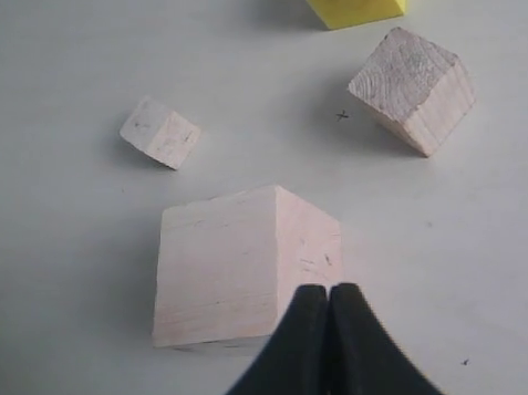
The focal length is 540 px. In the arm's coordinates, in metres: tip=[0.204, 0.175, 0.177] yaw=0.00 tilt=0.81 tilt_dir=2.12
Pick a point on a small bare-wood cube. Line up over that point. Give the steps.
Small bare-wood cube: at (159, 131)
Where the gripper would land: (500, 342)
Gap right in the picture ≈ -0.233 m
Gap up in the picture ≈ 0.153 m
Picture right, in the arm's axes = (cos(yaw), sin(yaw)) = (cos(0.00), sin(0.00)) = (1.000, 0.000)
Picture up, in the arm's axes = (-sin(yaw), cos(yaw)) = (0.000, 1.000)
Move = gap right × picture right + gap up × picture up = -0.233 × (1.000, 0.000) + 0.153 × (0.000, 1.000) = (-0.233, 0.153) m
New position = tip + move = (0.204, 0.175) + (-0.233, 0.153) = (-0.029, 0.328) m
Distance to move = √((-0.233)² + 0.153²) = 0.279 m
Lined up before the move (within 0.02 m)? 0.279 ≥ 0.02, so no
